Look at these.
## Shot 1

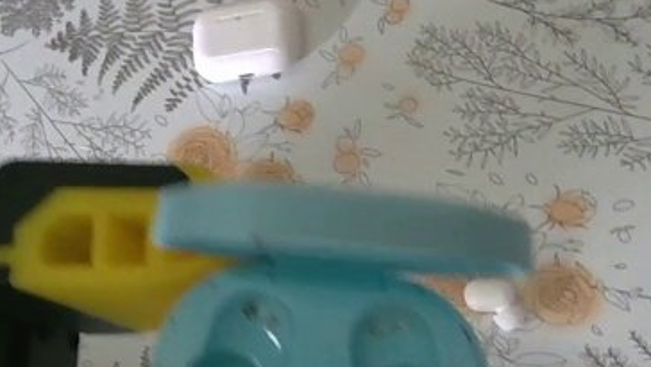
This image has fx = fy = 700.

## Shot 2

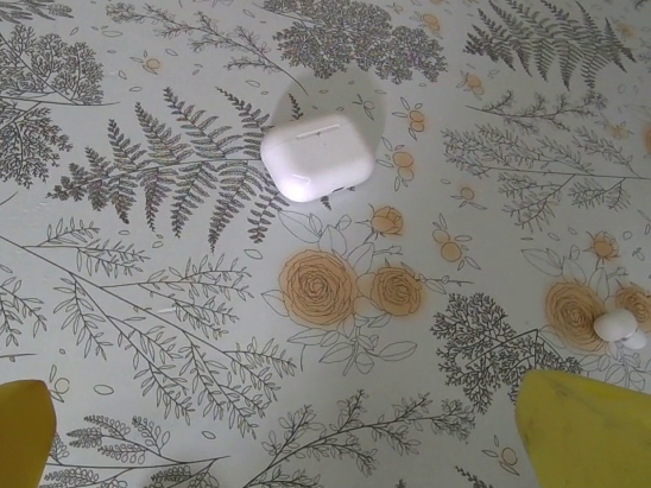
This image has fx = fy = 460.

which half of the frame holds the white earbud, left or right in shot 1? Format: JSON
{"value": "right"}
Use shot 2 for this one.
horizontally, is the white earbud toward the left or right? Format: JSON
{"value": "right"}
